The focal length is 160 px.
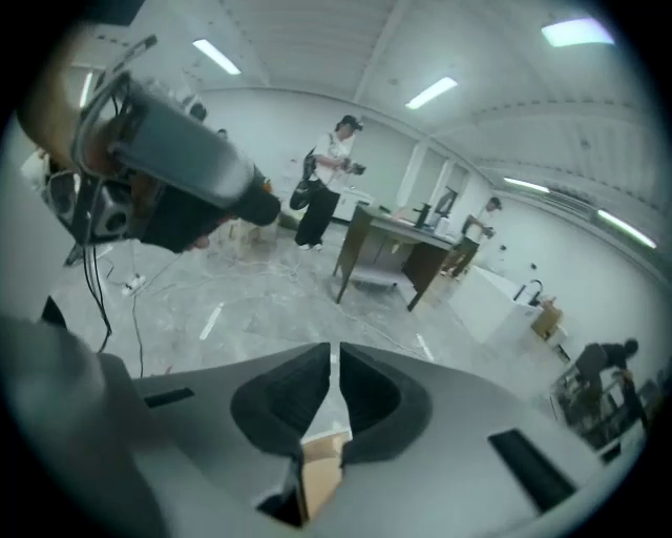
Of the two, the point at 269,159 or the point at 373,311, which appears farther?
the point at 269,159

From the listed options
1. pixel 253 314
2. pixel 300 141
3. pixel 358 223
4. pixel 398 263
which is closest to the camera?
pixel 253 314

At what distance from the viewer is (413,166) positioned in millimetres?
3046

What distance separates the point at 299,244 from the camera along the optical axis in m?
2.010

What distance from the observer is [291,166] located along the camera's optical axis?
2.769m

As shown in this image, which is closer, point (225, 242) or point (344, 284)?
point (344, 284)

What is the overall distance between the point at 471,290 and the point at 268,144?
13.204 ft

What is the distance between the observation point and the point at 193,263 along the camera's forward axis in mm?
1141

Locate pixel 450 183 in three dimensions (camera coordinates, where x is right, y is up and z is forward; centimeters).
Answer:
(300.7, 215.0, 329.4)

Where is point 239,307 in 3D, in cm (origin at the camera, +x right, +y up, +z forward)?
(-64.4, -28.0, 95.2)

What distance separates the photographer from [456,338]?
118.0cm

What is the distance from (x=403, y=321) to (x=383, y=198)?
303.7 cm

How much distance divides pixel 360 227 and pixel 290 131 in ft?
9.460

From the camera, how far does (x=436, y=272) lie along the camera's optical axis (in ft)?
3.849

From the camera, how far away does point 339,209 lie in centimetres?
311.9

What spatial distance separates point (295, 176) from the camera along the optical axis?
9.410 ft

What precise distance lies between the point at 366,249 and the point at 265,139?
301.9 centimetres

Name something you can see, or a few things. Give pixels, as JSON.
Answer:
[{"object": "dark desk", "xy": [394, 252]}]
